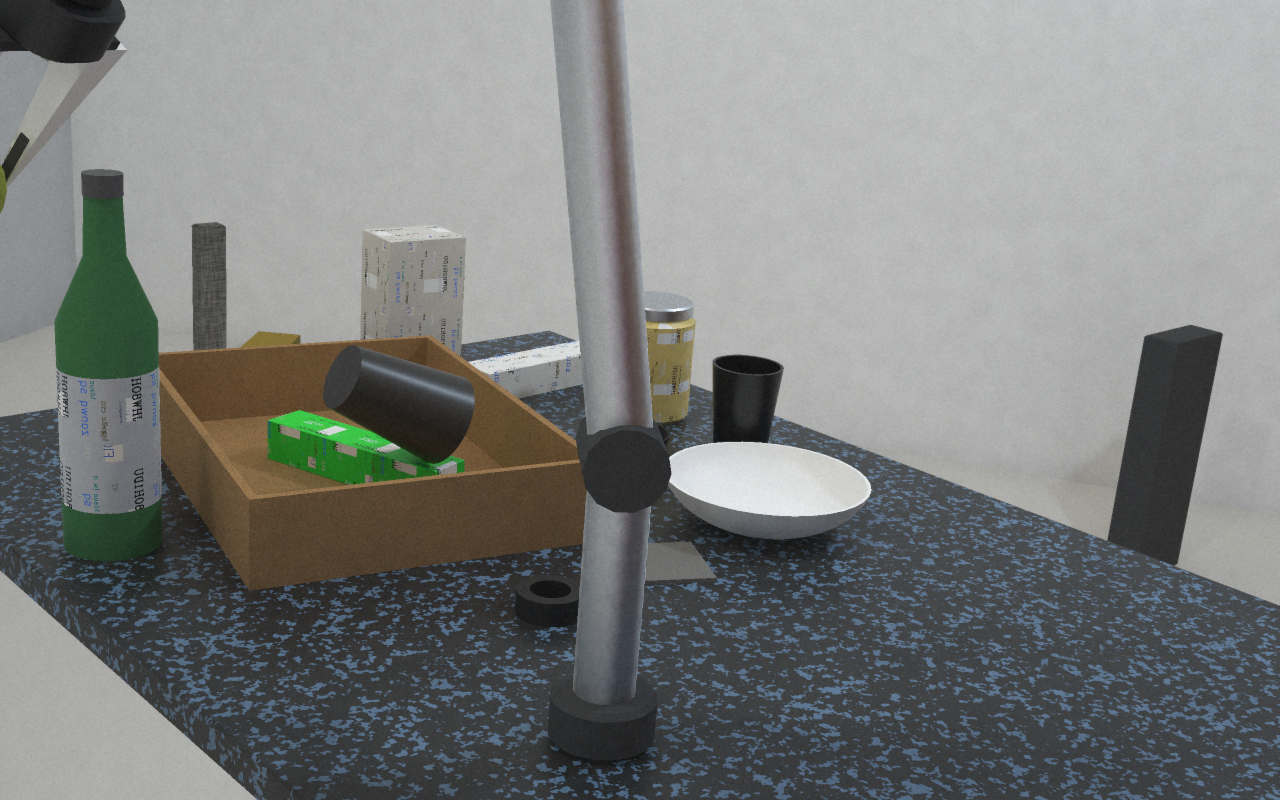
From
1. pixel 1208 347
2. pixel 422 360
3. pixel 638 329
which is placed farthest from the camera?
pixel 1208 347

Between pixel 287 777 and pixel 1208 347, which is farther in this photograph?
pixel 1208 347

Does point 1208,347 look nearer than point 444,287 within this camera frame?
No

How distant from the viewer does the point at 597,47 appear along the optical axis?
2.775ft

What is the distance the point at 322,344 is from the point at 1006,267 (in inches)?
114.41

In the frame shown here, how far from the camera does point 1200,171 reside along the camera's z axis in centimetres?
392.4

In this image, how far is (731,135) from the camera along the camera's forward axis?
13.956 ft

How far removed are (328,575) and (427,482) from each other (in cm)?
10.6

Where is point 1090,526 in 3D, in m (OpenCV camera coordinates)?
(1.155, 0.324, 3.912)

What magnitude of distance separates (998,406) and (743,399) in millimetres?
2913

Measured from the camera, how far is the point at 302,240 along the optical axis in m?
4.74

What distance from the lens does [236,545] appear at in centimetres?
119.6

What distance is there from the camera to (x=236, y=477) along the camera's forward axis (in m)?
1.19

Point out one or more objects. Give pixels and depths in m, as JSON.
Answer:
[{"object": "bottle", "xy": [108, 391], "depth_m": 1.162}, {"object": "bowl", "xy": [767, 488], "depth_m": 1.445}]

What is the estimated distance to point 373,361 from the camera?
50.28 inches

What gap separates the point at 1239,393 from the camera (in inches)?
159.19

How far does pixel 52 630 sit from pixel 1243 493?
3.00 m

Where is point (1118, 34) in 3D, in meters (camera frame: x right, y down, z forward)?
(1.221, -0.932, 3.893)
